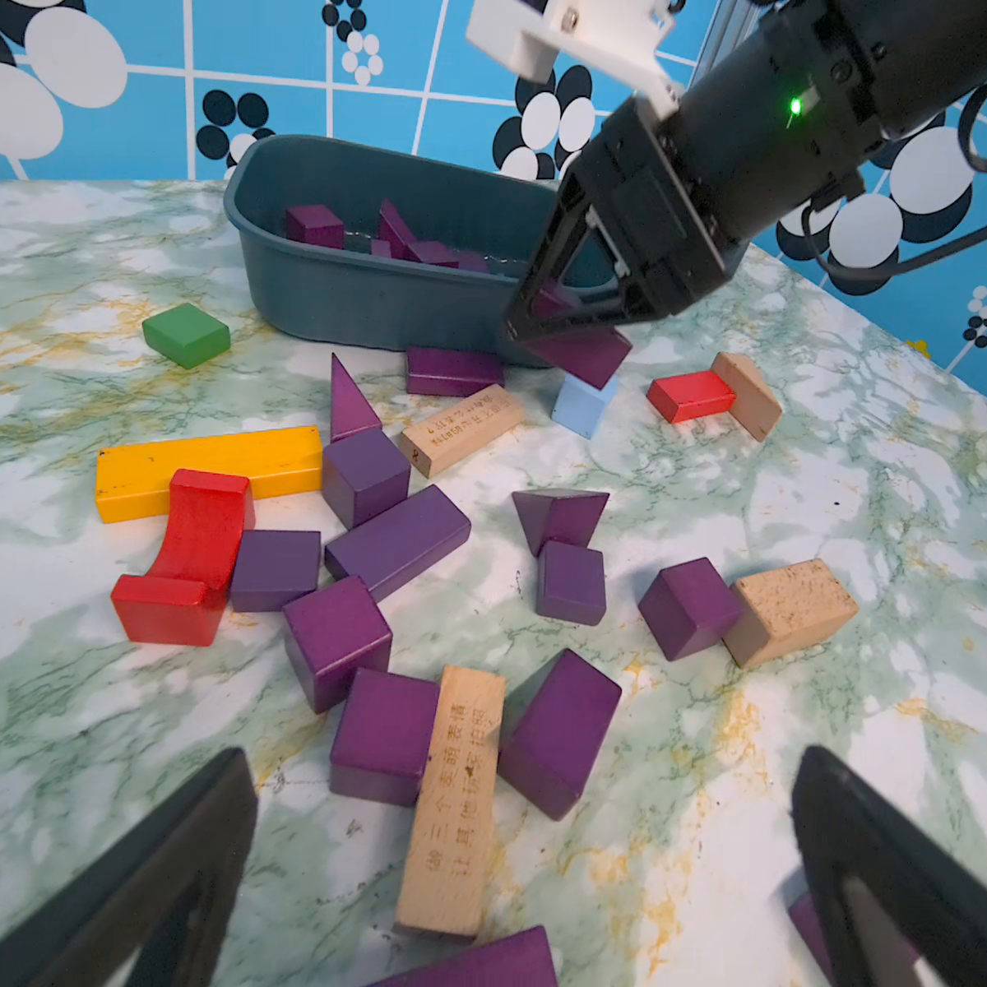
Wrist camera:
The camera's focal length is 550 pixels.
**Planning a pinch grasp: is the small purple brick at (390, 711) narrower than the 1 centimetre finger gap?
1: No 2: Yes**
1

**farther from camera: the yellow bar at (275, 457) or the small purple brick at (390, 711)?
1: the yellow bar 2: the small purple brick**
1

